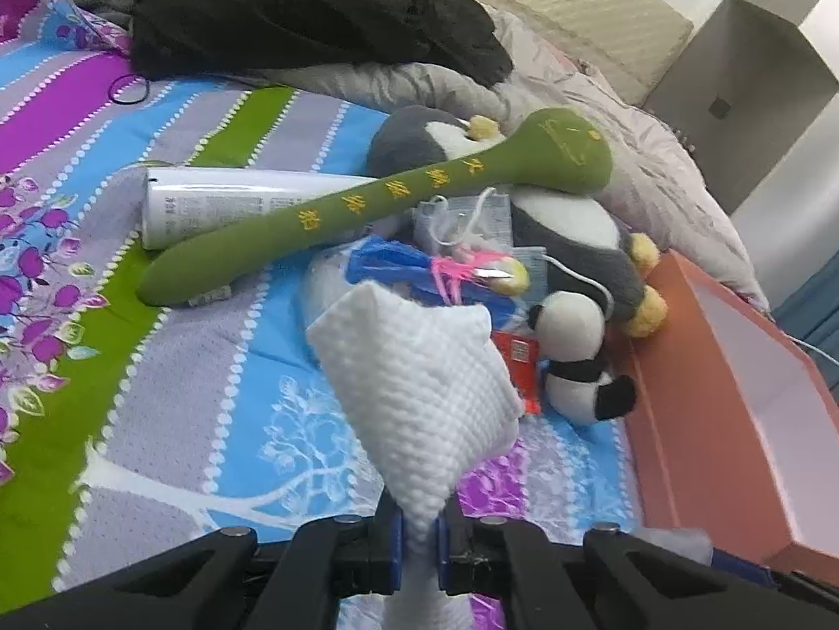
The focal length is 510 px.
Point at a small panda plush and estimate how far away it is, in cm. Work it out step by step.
Location: (566, 322)
Edges: (549, 295), (603, 420)
Apparent size = sqrt((603 - 549)^2 + (420 - 295)^2) = 136 px
Actual size ≈ 10.6 cm
Distance from the camera = focal length * actual size / apparent size = 510 * 10.6 / 136 = 39.8 cm
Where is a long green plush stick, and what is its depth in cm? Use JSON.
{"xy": [556, 149], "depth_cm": 42.5}
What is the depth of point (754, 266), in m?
1.947
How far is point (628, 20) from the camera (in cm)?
150.7
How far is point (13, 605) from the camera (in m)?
0.151
